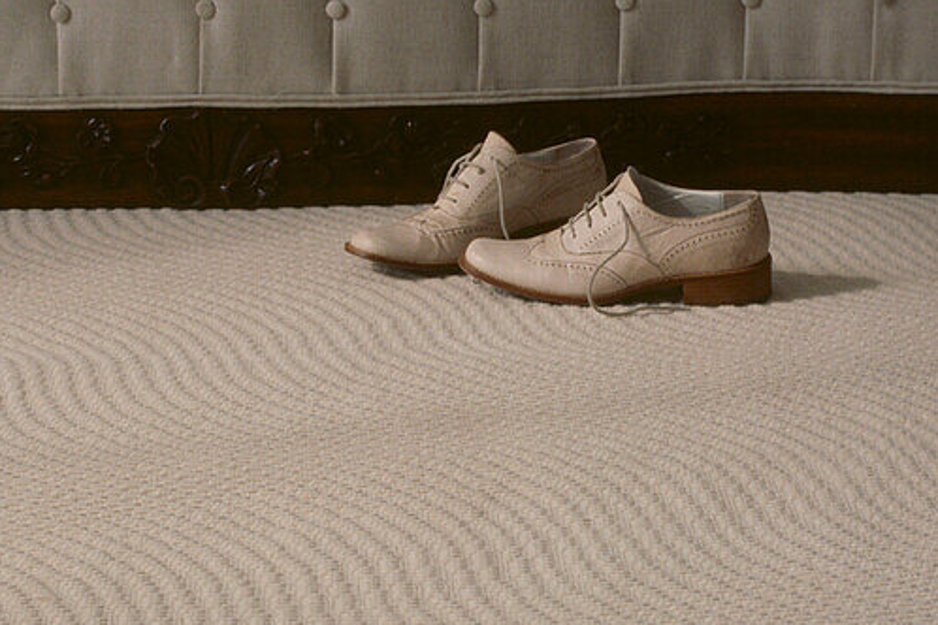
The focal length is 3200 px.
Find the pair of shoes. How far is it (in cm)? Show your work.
Position in the image: (582, 230)
Endpoints: (355, 234), (765, 247)
Apparent span = √((765 - 355)² + (247 - 234)²) = 410 px
Physical span ≈ 35.0 cm
Depth = focal length · physical span / apparent span = 3200 · 35.0 / 410 = 273.2 cm
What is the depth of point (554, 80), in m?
2.960
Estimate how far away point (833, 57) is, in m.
2.972
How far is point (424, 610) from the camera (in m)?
2.185
